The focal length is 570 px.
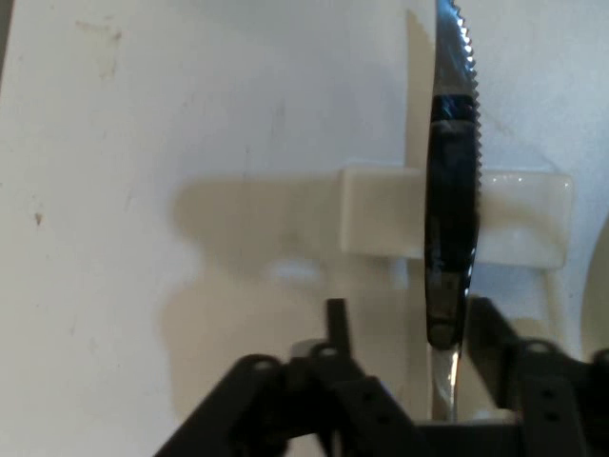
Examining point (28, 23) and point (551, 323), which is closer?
point (551, 323)

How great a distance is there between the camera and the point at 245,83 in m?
0.207

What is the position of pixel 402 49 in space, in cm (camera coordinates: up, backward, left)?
(6.1, -19.8, -3.3)

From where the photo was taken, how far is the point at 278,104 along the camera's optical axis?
206 mm

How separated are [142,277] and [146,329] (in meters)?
0.020

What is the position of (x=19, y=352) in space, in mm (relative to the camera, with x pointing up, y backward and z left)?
(-49, -226, 111)

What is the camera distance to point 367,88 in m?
0.201

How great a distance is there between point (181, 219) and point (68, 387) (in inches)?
3.12

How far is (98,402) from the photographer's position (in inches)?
8.76

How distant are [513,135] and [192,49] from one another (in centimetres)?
11.6

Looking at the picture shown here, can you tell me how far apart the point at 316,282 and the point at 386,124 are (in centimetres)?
6.1

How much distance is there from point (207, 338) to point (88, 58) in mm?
113

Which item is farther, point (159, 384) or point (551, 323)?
point (159, 384)

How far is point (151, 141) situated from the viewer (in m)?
0.213

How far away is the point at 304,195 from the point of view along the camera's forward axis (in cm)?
20.6

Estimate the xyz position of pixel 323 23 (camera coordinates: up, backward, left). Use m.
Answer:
(0.071, -0.202, -0.006)

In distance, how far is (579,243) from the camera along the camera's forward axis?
19.3 cm

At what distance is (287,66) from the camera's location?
0.670 feet

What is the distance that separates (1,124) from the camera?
22.1 centimetres
